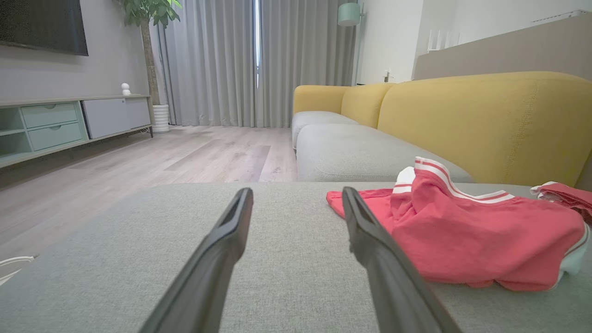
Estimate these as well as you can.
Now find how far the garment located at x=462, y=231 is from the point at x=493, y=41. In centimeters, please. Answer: about 136.4 cm
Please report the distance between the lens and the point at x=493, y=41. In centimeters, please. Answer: about 105.6 cm
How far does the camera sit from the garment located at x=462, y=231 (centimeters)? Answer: about 22.1 cm
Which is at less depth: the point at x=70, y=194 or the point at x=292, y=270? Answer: the point at x=292, y=270
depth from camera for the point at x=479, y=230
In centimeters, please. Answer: about 21.9 cm
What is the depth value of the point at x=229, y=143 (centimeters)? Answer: about 251.8 cm
